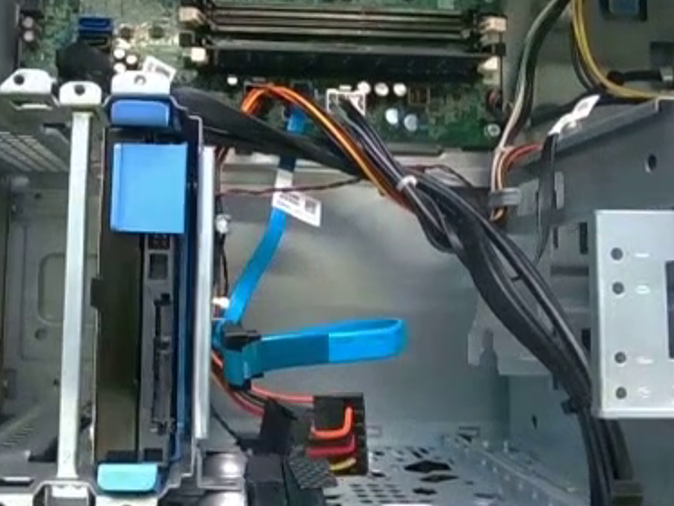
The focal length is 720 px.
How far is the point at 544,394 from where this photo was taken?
0.343 meters

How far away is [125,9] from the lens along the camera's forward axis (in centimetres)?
34.7

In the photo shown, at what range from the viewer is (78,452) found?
0.204 m

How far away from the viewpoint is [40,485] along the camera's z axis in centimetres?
20.2

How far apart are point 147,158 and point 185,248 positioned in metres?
0.030

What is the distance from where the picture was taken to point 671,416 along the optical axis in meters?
0.225

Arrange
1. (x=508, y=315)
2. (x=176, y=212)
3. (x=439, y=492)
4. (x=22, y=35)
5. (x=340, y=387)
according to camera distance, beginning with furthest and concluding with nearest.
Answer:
1. (x=340, y=387)
2. (x=22, y=35)
3. (x=439, y=492)
4. (x=508, y=315)
5. (x=176, y=212)

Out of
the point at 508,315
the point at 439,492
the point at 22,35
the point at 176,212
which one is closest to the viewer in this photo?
the point at 176,212

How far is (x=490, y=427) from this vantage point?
1.264ft

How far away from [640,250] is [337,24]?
194 mm

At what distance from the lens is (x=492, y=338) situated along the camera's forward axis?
0.329 meters

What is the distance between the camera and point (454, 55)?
1.130 feet

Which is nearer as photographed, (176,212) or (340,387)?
(176,212)

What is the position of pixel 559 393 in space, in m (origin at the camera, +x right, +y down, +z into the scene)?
(0.096, 0.061, 0.331)

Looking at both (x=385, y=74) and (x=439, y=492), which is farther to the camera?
(x=385, y=74)

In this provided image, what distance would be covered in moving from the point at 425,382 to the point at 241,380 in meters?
0.157

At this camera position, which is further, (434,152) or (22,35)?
(434,152)

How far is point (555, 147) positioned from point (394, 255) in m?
0.106

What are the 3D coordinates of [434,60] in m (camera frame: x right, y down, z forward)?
(0.047, -0.093, 0.350)

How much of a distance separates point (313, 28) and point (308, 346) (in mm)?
187

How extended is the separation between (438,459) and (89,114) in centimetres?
22.6

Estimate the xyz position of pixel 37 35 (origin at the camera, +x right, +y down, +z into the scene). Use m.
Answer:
(-0.148, -0.108, 0.334)

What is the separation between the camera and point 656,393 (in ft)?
0.737
